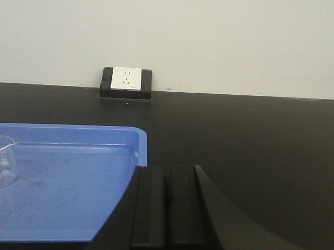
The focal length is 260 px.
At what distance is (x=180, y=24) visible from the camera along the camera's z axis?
0.752 metres

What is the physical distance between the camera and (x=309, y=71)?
0.823 metres

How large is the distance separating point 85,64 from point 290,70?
63.1cm

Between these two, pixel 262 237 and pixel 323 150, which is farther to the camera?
pixel 323 150

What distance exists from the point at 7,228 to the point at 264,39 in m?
0.764

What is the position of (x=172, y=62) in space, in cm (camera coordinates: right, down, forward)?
(1.3, -16.8, 79.4)

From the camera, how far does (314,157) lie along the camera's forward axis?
0.509m

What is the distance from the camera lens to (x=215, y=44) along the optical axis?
0.778m

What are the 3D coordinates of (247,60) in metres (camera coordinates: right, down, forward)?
(0.244, -0.175, 0.801)

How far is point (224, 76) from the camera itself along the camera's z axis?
819mm

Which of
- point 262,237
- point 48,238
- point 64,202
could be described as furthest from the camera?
point 64,202

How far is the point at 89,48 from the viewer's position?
2.515 ft

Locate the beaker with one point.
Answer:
[5, 162]

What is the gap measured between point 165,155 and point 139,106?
0.247 meters

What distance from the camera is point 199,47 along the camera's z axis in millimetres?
780

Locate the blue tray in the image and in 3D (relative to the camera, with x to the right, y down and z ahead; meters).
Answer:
(79, 127), at (-0.163, 0.019, 0.478)

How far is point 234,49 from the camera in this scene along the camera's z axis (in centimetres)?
78.6

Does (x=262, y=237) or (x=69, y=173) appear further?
(x=69, y=173)

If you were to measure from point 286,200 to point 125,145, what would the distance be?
0.283m
